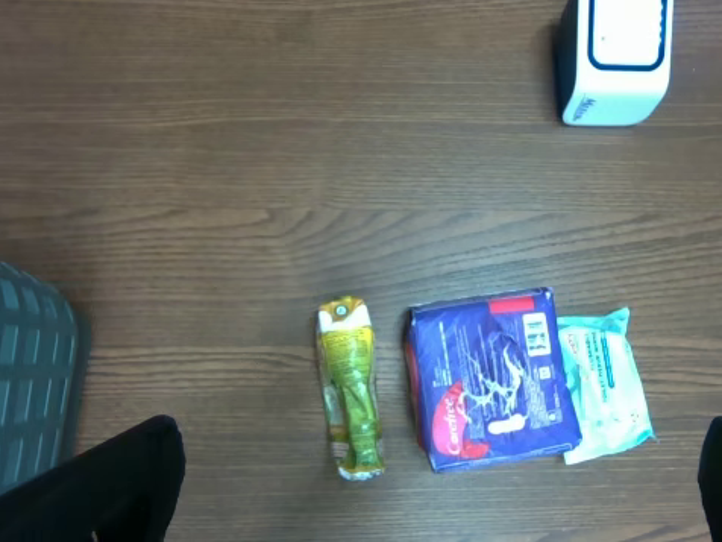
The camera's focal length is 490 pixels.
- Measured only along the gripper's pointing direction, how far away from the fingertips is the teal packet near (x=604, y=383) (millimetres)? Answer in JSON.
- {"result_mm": 260}
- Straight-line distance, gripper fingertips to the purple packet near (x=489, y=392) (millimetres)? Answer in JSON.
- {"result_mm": 291}
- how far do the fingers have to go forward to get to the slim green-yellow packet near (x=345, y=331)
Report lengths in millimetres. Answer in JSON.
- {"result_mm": 248}
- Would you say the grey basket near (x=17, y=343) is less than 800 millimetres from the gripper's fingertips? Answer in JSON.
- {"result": true}
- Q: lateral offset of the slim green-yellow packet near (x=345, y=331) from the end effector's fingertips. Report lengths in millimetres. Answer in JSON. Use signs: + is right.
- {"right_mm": -68}
